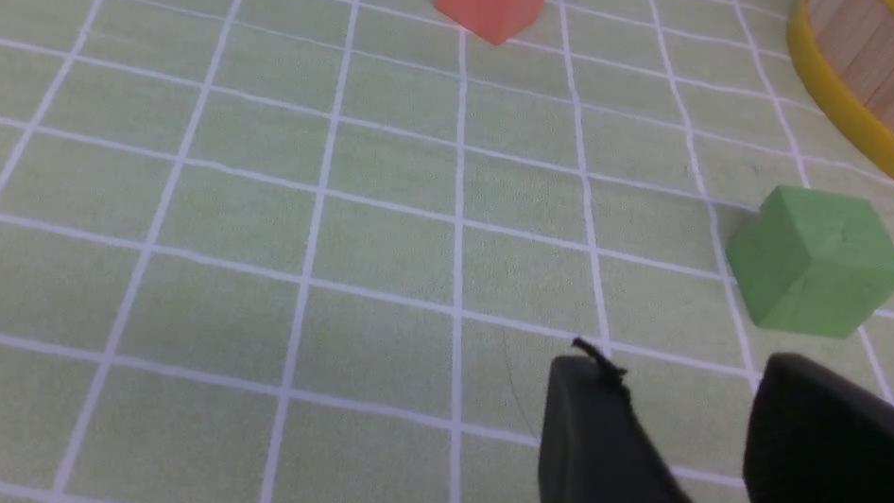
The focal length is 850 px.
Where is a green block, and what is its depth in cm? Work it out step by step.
Pixel: (815, 259)
Opposite edges: (753, 320), (871, 205)
Size in pixels = √((871 − 753)² + (320 − 205)²) = 165 px
Real size ≈ 5.7 cm
Distance from the camera = focal length × real size ÷ size in pixels = 850 × 5.7 ÷ 165 = 29.4 cm
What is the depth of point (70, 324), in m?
0.240
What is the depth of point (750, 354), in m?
0.290
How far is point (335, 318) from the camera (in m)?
0.261
